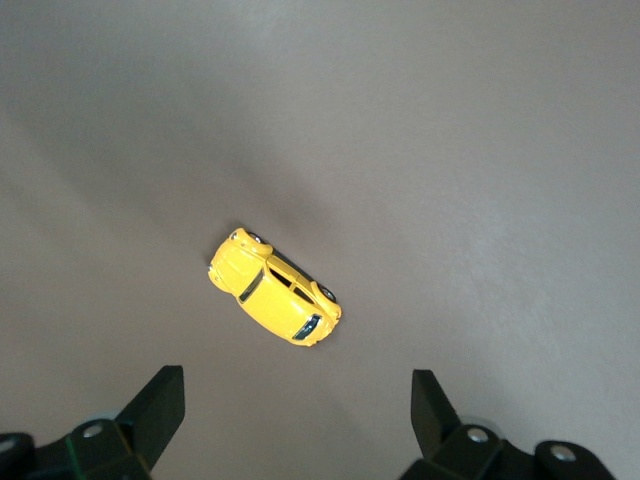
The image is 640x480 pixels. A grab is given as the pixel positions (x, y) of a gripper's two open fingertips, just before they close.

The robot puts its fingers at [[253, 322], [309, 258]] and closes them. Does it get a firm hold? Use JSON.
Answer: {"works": true}

